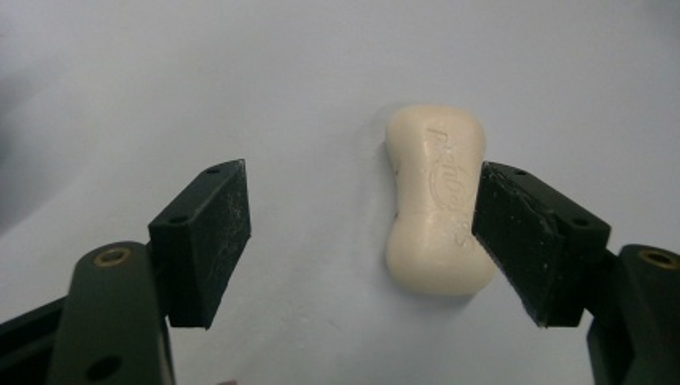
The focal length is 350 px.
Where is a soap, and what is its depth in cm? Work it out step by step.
Location: (433, 199)
Endpoints: (440, 106), (440, 294)
Size in pixels = 294 - 106 = 188 px
True size ≈ 8.9 cm
Depth = focal length * true size / size in pixels = 350 * 8.9 / 188 = 16.6 cm
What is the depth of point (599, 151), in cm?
20.8
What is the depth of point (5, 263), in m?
0.159
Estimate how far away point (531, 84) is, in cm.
21.5
